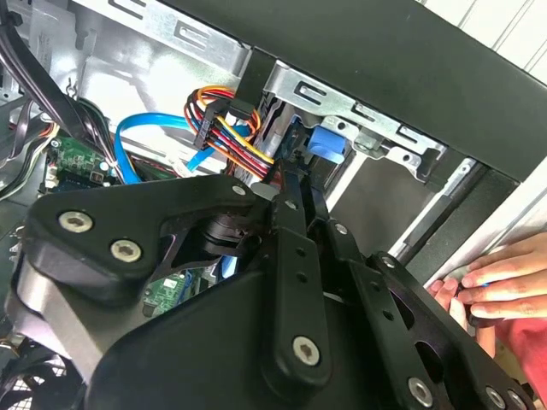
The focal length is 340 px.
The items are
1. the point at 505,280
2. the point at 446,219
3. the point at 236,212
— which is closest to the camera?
the point at 236,212

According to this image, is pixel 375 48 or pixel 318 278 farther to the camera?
pixel 375 48

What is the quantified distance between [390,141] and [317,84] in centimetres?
4.9

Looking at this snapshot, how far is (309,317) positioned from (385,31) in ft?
0.325

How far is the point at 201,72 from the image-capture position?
11.11 inches

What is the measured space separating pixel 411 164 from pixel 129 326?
0.139 m

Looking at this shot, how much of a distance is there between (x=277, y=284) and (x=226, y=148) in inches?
3.78

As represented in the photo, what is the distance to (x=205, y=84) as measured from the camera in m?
0.288

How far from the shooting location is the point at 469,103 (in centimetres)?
13.0

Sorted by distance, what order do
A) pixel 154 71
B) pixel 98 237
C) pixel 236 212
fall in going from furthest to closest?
pixel 154 71, pixel 236 212, pixel 98 237

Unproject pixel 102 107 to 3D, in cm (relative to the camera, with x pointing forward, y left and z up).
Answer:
(29.2, 14.7, 8.4)

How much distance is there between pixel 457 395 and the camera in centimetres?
8.0

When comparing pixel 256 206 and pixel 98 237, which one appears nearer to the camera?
pixel 98 237

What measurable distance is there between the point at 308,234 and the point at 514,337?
0.635 m

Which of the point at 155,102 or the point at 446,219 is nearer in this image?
the point at 446,219

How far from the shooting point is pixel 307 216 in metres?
0.137

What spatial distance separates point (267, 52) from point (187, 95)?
0.192 metres

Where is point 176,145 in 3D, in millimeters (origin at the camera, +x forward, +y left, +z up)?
(315, 89, 54)

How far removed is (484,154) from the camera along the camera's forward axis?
141mm

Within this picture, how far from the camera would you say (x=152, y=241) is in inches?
2.94

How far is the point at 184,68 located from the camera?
0.280 m

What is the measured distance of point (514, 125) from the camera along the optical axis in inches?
5.33

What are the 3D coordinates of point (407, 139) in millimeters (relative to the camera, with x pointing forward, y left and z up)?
(142, -57, 27)
